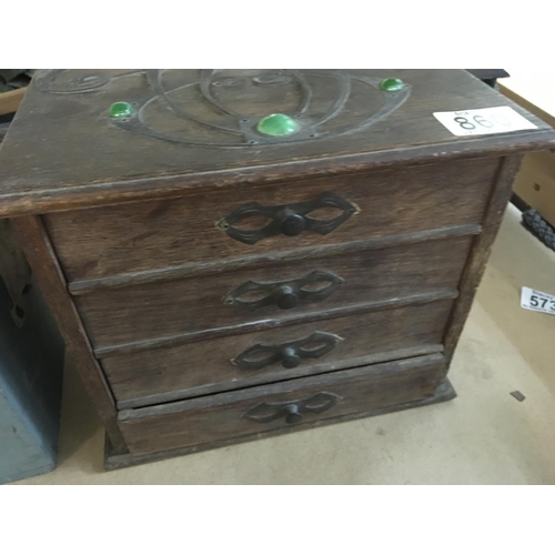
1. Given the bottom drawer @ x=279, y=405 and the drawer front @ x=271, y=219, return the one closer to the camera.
For the bottom drawer @ x=279, y=405 versus the drawer front @ x=271, y=219, closer to the camera is the drawer front.
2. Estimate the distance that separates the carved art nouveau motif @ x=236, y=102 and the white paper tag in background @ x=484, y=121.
Taking depth into account, the carved art nouveau motif @ x=236, y=102 and the white paper tag in background @ x=484, y=121 are 16.0 centimetres apart.
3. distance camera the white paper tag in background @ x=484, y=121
The camera sees the white paper tag in background @ x=484, y=121 at a depth of 47.6 centimetres.
